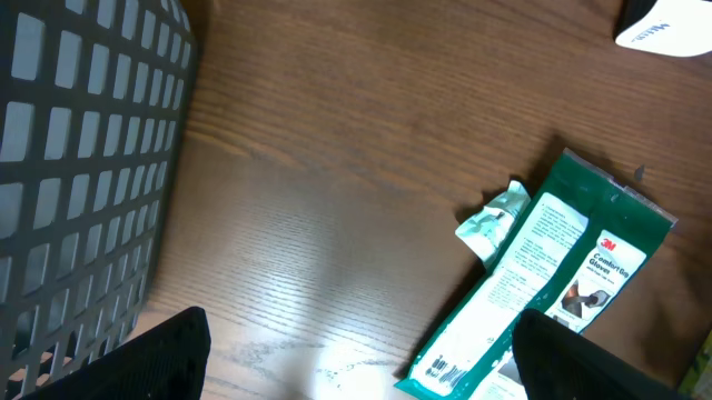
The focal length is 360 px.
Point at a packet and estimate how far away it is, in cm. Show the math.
Location: (483, 231)
Edges: (472, 248), (529, 197)
Size in pixels = √((529 - 472)² + (248 - 197)²) = 76 px
Real size ≈ 7.6 cm
Depth = focal length · real size / size in pixels = 360 · 7.6 / 76 = 36.0 cm
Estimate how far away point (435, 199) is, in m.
0.377
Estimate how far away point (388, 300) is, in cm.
39.2
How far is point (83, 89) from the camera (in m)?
0.189
